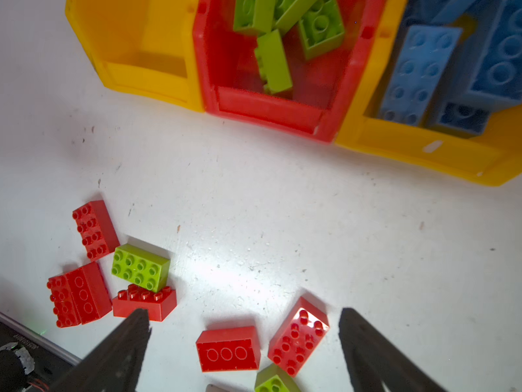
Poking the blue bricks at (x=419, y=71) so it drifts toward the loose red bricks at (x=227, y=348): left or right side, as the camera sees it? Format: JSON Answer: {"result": "right"}
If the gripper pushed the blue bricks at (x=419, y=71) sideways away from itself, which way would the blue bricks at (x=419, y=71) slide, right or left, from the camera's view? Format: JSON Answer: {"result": "right"}
